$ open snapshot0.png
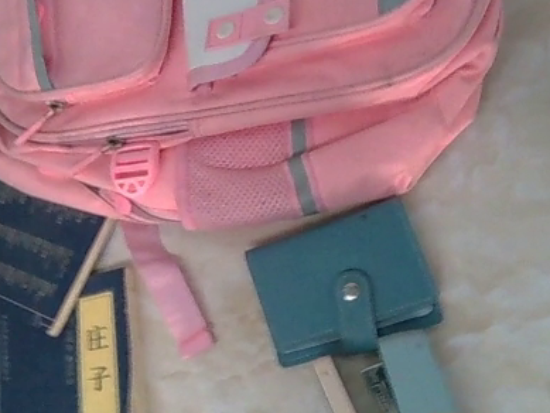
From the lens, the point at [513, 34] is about 38 cm away.
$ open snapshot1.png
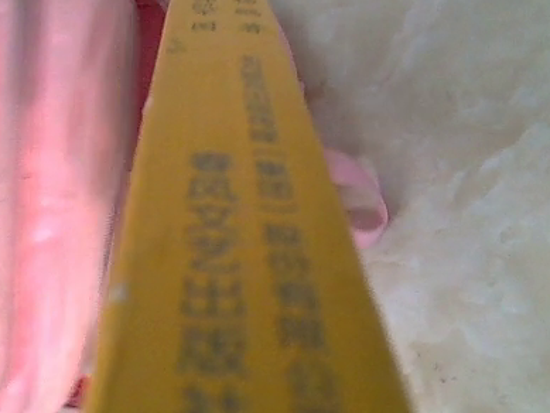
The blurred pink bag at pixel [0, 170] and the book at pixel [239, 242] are 24 cm apart.
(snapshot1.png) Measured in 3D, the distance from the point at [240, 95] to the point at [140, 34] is 24 cm.
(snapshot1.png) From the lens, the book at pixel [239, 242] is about 6 cm away.
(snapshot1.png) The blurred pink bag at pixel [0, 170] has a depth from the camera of 26 cm.
